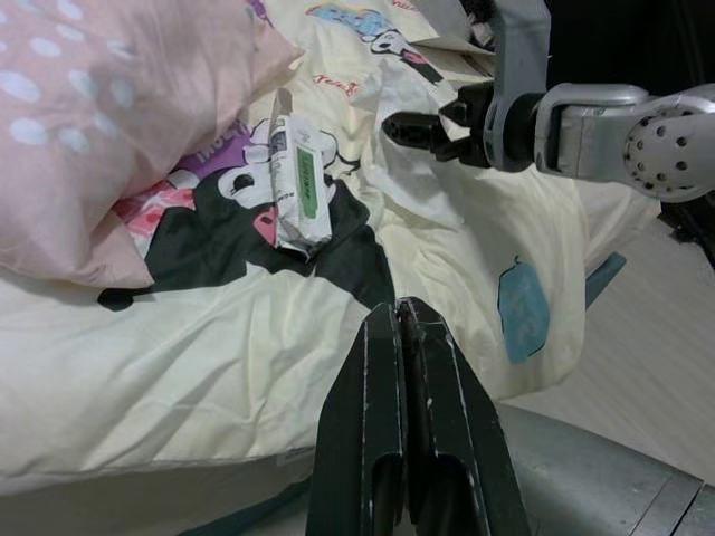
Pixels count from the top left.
The spot at pixel (388, 337) or the carton at (296, 178), farther from camera?
the carton at (296, 178)
What's the z-distance of the spot at pixel (287, 126) from the camera?
37.6 cm
What's the camera's distance to the spot at pixel (196, 181)?
33.5 cm
Does the camera see the spot at pixel (552, 116) from a shorter distance than the spot at pixel (24, 197)? (yes/no)
no
How much is the distance from the carton at (296, 178) to the spot at pixel (287, 126)?
5.7 cm
If you stretched a string from the spot at pixel (388, 337) straight to the spot at pixel (591, 461), how long would it be?
27.0 cm
How far from the camera would you say the spot at pixel (495, 428) is?
7.1 cm
